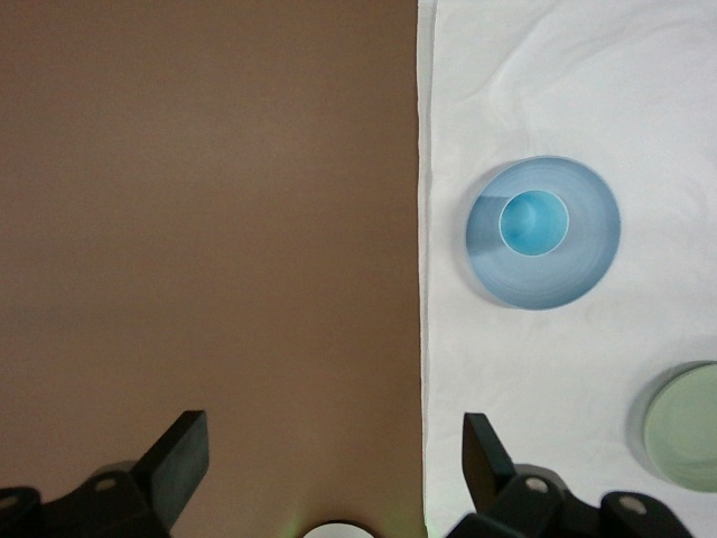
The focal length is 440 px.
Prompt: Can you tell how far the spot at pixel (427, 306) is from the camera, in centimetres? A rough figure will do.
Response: 60

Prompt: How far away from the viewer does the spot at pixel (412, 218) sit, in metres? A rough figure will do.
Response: 0.58

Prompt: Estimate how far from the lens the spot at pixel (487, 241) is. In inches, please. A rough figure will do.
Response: 22

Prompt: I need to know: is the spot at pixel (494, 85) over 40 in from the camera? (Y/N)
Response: N

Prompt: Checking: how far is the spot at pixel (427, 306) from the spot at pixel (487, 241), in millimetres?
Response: 119

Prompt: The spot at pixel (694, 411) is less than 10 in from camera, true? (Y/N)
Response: N

